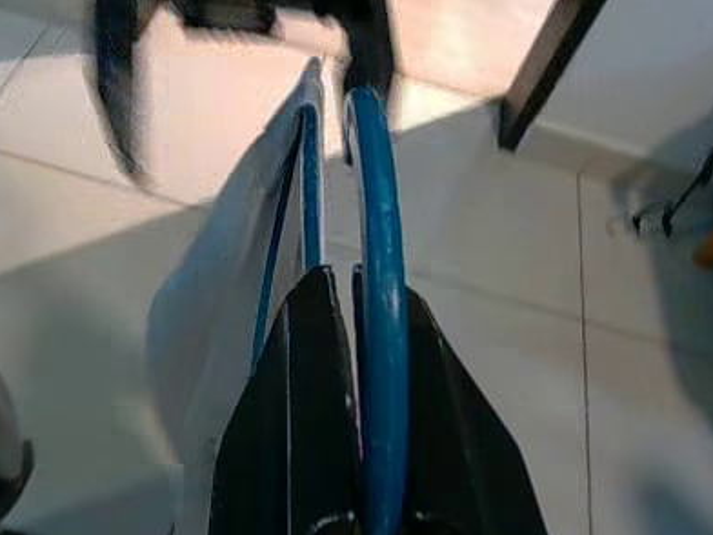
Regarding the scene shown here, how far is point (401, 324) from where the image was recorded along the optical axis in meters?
0.075

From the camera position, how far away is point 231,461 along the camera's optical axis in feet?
0.239

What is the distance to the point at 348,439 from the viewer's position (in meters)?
0.074

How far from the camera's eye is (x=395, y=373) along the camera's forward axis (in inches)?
2.92

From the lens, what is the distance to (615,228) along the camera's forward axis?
52.53 inches

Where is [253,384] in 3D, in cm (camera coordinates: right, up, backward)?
(-1.1, -1.3, -8.0)

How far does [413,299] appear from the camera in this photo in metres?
0.092

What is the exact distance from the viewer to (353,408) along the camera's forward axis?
0.077 meters

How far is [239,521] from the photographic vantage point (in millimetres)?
67

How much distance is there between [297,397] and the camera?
77 millimetres
